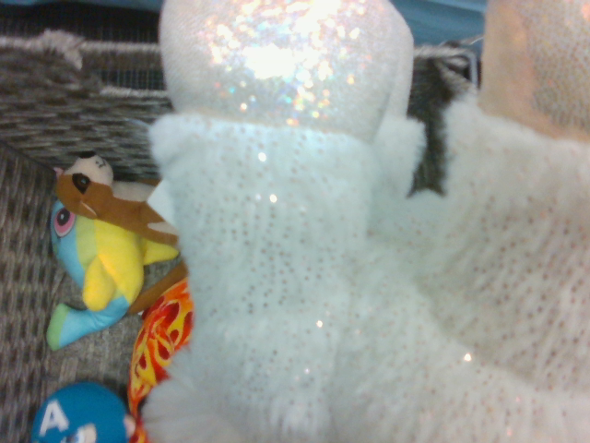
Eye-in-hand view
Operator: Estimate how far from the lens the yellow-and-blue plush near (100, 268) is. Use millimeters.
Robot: Approximately 491mm.
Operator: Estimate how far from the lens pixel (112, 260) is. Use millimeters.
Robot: Approximately 494mm.
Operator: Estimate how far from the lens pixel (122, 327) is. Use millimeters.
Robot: Approximately 534mm.
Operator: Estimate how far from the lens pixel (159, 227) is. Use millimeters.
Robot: Approximately 483mm.
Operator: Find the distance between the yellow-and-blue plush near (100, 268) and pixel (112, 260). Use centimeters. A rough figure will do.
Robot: 1cm
